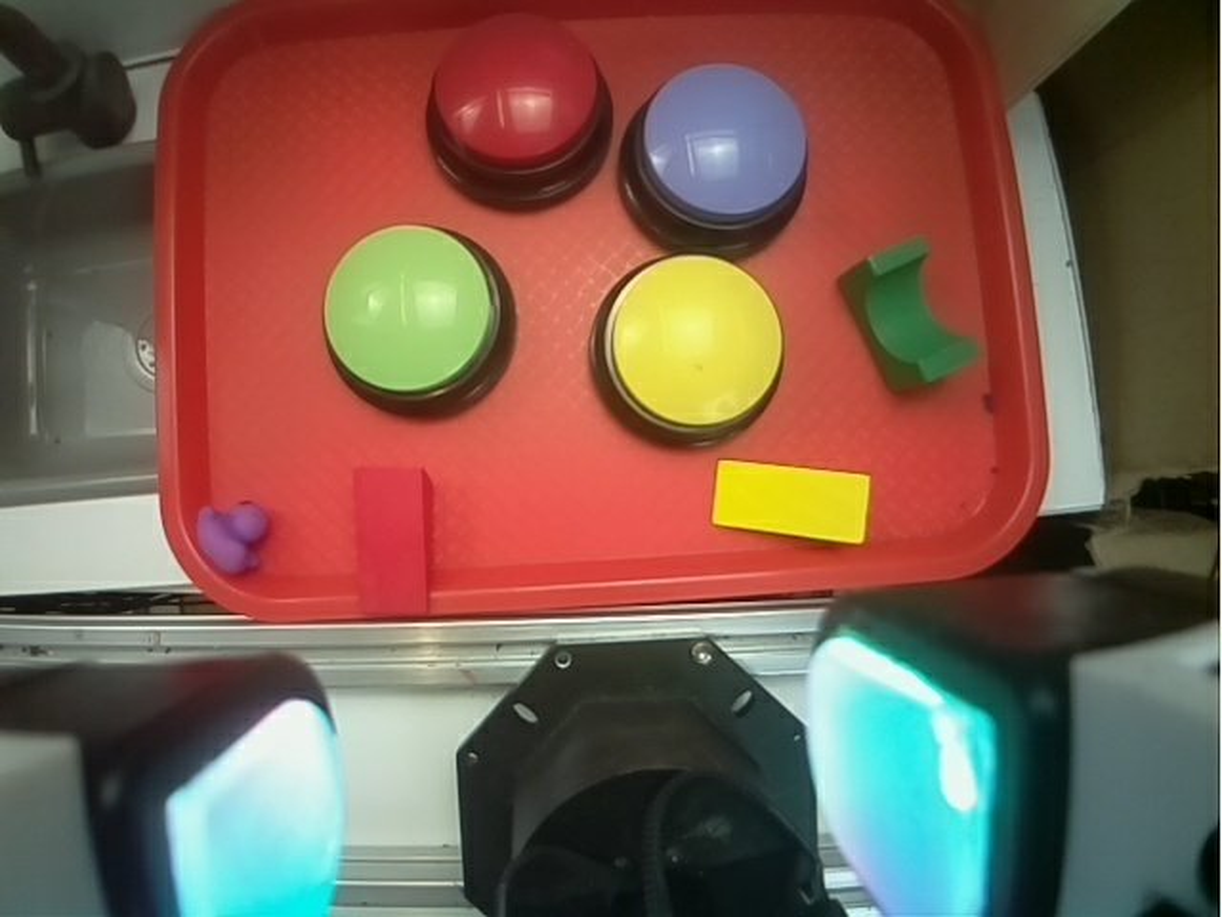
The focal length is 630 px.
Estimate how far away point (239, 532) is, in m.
0.280
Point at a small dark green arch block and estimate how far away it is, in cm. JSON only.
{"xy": [907, 316], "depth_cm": 28.6}
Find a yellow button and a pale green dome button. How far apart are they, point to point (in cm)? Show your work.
Yellow button: at (692, 344), depth ≈ 26.4 cm
Pale green dome button: at (411, 316), depth ≈ 26.5 cm
Difference in the image plane ≈ 11.9 cm
Depth difference = 26.5 - 26.4 = 0.1 cm
Distance = √(difference in the image plane² + depth difference²) = √(11.9² + 0.1²) = 11.9 cm
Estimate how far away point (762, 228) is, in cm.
27.9
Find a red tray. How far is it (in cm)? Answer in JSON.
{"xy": [575, 554], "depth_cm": 29.2}
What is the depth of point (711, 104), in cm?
26.5
